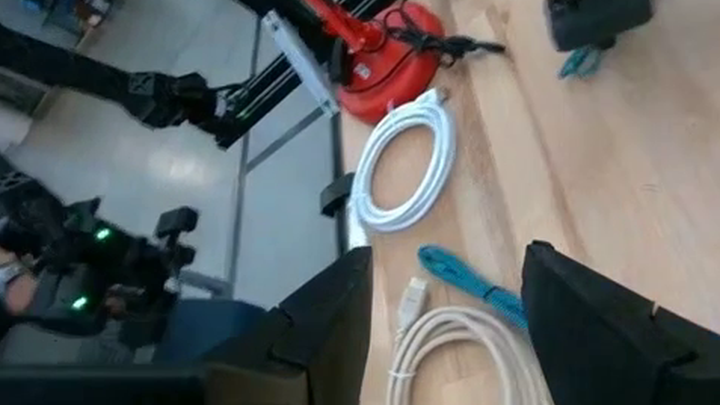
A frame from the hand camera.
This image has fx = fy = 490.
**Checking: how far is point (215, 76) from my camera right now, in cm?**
334.2 cm

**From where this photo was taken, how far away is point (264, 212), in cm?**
230.5 cm

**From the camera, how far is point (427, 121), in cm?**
46.5 cm

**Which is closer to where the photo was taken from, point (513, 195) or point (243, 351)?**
point (243, 351)

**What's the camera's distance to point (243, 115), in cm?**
78.8 cm

